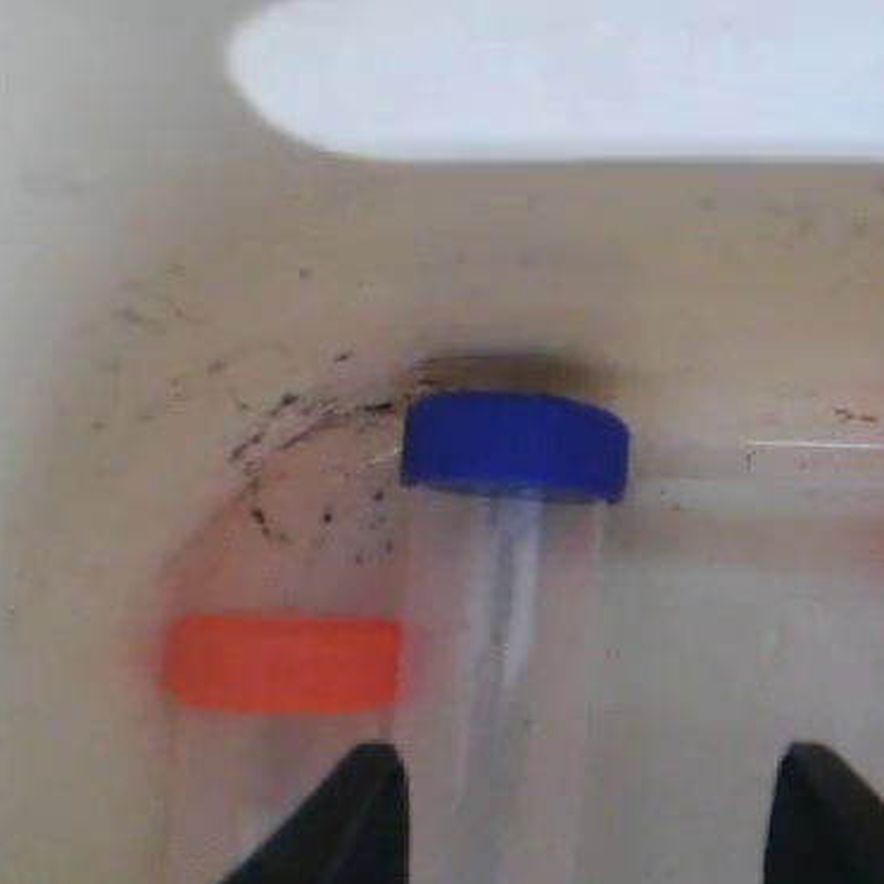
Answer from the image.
how far the blue cap from gripper fingers

62 mm

